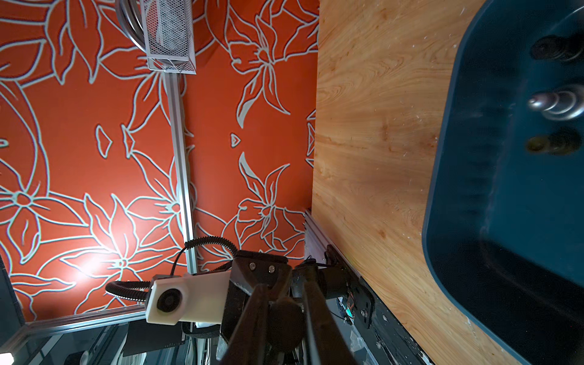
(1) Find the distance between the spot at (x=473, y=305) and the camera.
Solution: 177 mm.
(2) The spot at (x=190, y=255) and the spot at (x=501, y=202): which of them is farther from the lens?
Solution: The spot at (x=190, y=255).
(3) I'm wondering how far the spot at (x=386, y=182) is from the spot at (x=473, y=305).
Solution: 207 mm.
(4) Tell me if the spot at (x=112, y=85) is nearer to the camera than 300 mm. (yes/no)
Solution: No.
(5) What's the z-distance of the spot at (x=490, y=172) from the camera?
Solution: 201 mm.
